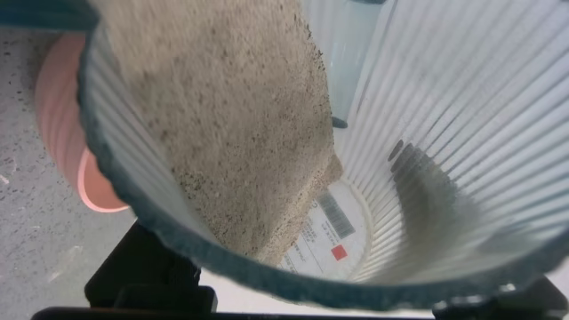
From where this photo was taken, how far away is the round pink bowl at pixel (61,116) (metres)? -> Approx. 0.133 metres.
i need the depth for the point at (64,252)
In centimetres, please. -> Approx. 33.1 centimetres.
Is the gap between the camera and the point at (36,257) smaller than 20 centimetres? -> No.
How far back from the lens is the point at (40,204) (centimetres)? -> Approx. 24.1 centimetres.
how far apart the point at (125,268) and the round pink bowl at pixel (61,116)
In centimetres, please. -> Approx. 9.8 centimetres.
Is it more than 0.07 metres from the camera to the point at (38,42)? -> Yes.
